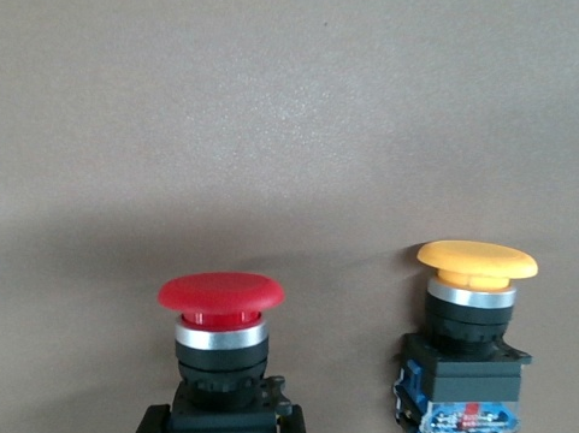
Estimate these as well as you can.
(1) How long is the red button located at (x=216, y=301) please?
(1) 1.7 centimeters
(2) 2.6 centimeters
(3) 3.8 centimeters
Solution: 3
(2) How far is the yellow-capped button located at (x=472, y=265) from me, looking through this camera?
(1) 10.8 centimeters
(2) 5.2 centimeters
(3) 15.7 centimeters
(4) 7.5 centimeters
Solution: 3
